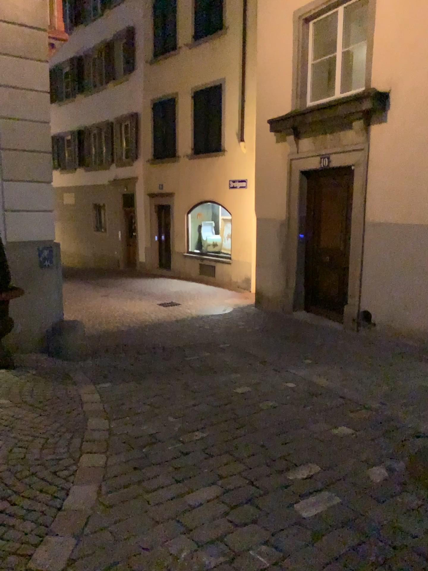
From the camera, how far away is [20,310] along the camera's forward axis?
4.78m

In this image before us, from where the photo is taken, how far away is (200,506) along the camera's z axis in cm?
239

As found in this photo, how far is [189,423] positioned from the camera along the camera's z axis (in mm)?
3477

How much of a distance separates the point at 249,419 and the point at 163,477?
3.40ft

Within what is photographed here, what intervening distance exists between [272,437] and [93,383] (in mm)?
1898

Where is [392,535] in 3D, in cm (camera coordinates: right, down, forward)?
(81, 116, 215)

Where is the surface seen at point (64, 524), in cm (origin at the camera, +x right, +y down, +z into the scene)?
(-70, 115, 222)

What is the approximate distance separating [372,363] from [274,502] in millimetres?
2881

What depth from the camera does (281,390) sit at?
13.8ft

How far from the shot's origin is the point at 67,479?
8.61ft

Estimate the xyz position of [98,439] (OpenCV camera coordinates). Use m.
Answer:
(-0.77, 1.07, 3.17)

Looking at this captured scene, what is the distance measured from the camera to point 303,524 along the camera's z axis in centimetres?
223

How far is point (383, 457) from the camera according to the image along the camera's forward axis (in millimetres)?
2928

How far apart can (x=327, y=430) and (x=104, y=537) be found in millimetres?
1762

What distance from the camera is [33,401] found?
12.4 ft

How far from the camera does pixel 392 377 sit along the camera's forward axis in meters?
4.53
